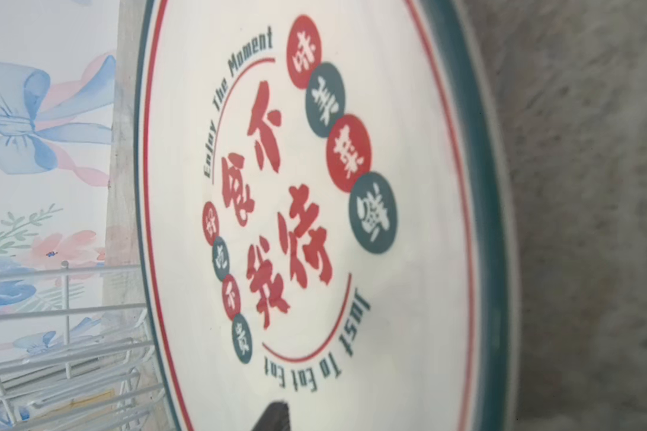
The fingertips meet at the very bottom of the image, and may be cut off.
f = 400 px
Depth aside, aligning with the plate @ (326, 231) needs a move of 8 mm left and 29 mm up.
The fingertips would draw even with the plate @ (326, 231) after a forward move of 36 mm.
